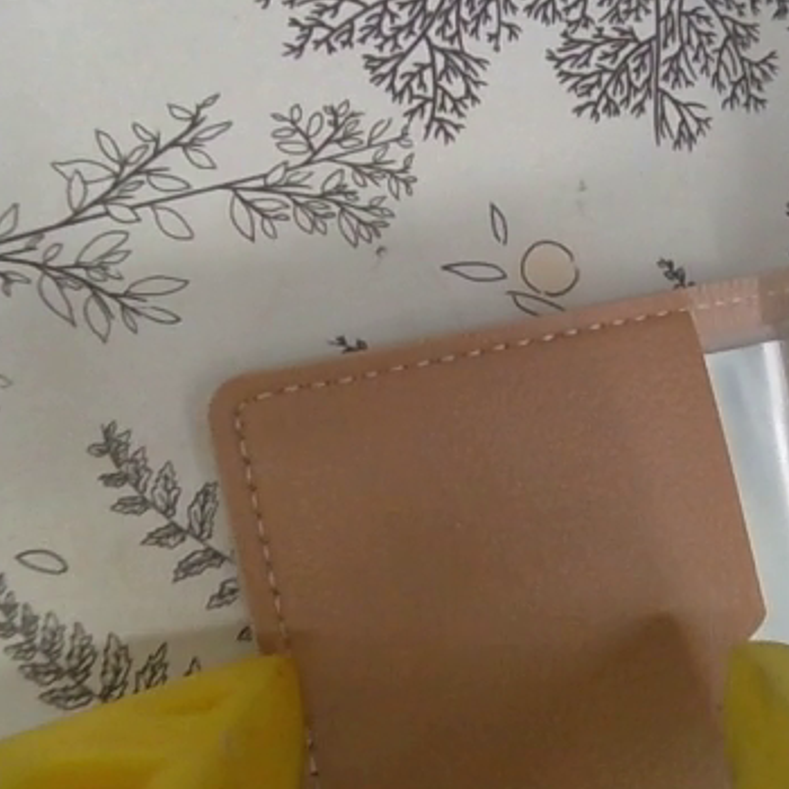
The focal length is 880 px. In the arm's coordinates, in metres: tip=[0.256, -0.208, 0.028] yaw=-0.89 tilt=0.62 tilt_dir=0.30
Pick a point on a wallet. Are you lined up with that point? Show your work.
Wallet: at (497, 560)
Going straight down, the gripper lands at: (495, 675)
Error right in the image ≈ 0.001 m
Error up in the image ≈ 0.014 m
Image right, in the arm's axes = (cos(yaw), sin(yaw)) = (cos(-0.89), sin(-0.89)) = (0.629, -0.777)
Image up, in the arm's axes = (-sin(yaw), cos(yaw)) = (0.777, 0.629)
Move = error right * image right + error up * image up = 0.001 * (0.629, -0.777) + 0.014 * (0.777, 0.629) = (0.012, 0.008) m
New position = tip + move = (0.256, -0.208) + (0.012, 0.008) = (0.268, -0.200) m
Length of the move = sqrt(0.012^2 + 0.008^2) = 0.014 m
Lined up (within 0.02 m)? 0.014 < 0.02, so yes
